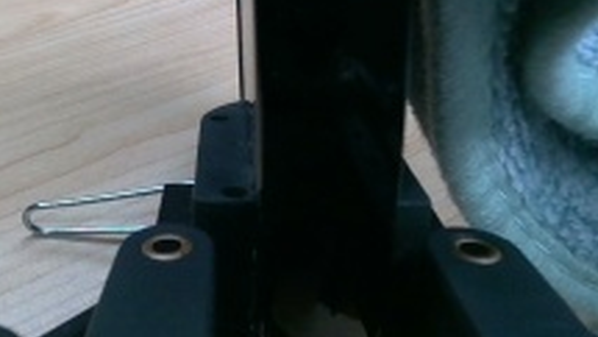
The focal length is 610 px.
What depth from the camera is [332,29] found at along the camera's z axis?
6.2 cm

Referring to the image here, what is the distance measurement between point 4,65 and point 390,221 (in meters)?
0.24

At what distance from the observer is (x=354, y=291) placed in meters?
0.08

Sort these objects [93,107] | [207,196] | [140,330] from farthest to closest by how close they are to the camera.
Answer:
1. [93,107]
2. [207,196]
3. [140,330]

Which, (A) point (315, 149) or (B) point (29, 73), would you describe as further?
(B) point (29, 73)

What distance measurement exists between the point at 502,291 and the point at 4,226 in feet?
0.56

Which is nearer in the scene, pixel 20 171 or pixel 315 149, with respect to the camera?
pixel 315 149

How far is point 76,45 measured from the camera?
278 mm

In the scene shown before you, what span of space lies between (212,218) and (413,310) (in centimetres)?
2.9

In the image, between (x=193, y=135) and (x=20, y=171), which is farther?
(x=193, y=135)

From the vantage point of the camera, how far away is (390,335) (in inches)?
3.38

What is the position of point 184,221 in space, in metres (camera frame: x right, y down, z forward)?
(-0.017, 0.008, 0.088)

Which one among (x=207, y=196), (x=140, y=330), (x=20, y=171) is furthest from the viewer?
(x=20, y=171)

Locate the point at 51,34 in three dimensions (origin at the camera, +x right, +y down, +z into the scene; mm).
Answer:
(-121, -65, 280)

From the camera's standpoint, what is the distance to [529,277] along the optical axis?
0.241 feet

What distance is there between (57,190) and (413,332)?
16.1 cm

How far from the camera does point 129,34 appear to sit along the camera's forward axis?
0.29 meters

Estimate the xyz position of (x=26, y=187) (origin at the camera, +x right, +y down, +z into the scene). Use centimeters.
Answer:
(-9.7, 0.7, 20.6)

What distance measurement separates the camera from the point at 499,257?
7.7 cm

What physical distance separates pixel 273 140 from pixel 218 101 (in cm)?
20.6

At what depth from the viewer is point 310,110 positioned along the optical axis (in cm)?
6.7

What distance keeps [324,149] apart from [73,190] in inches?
6.49

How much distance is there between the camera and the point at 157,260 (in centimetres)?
7.1
